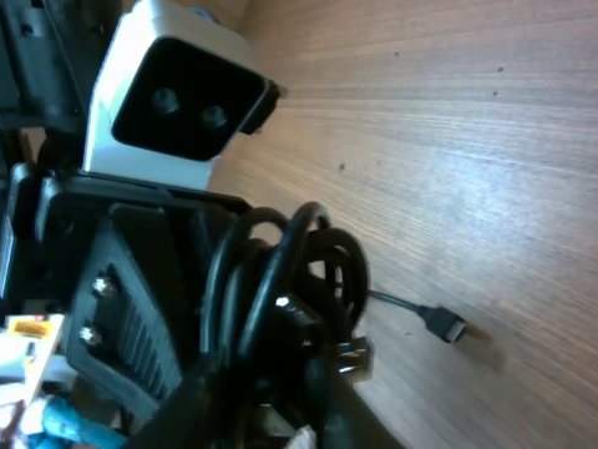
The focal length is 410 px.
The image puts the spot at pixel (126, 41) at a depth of 12 centimetres.
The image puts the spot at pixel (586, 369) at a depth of 24 centimetres.
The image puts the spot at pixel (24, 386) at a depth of 206 centimetres.
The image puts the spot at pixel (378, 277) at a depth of 37 centimetres.
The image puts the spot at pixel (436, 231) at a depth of 34 centimetres.
